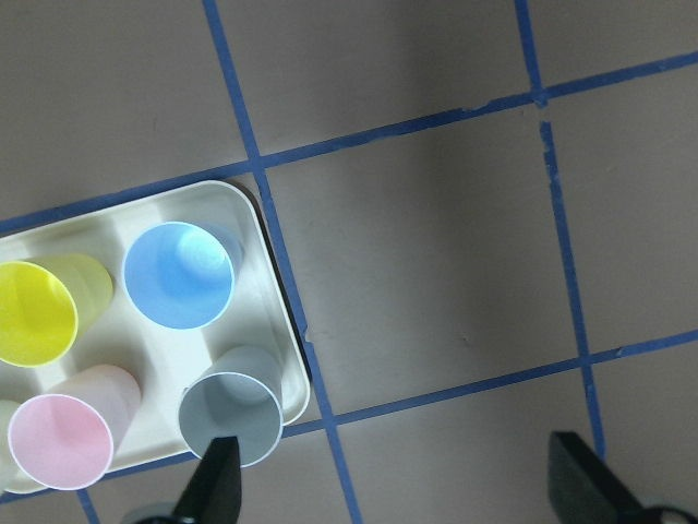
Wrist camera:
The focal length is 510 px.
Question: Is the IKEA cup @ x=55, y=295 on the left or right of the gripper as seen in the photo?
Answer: left

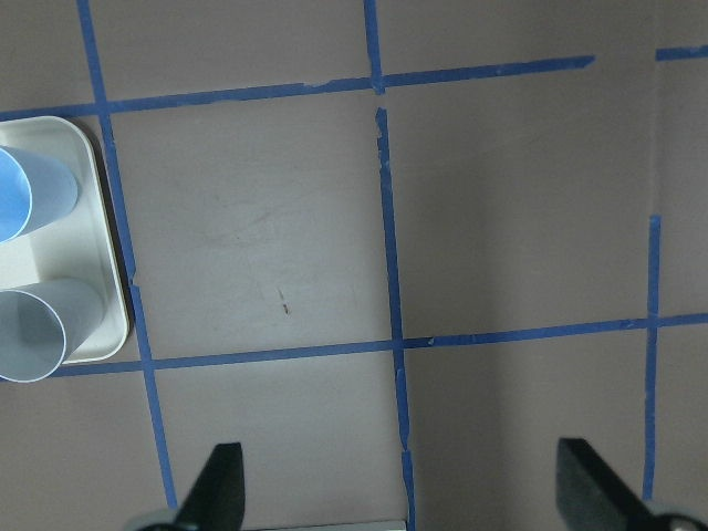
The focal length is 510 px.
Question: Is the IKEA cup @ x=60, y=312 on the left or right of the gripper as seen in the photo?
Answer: left

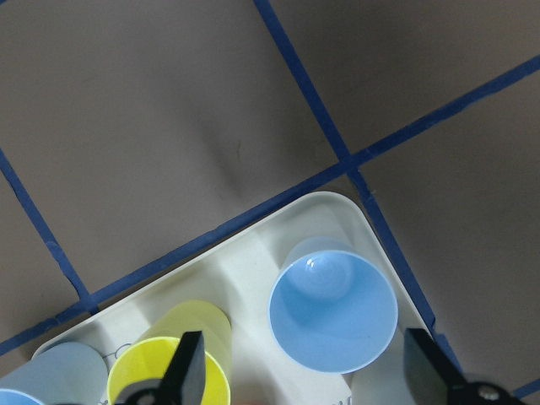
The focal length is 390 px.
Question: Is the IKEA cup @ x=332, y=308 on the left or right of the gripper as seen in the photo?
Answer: right

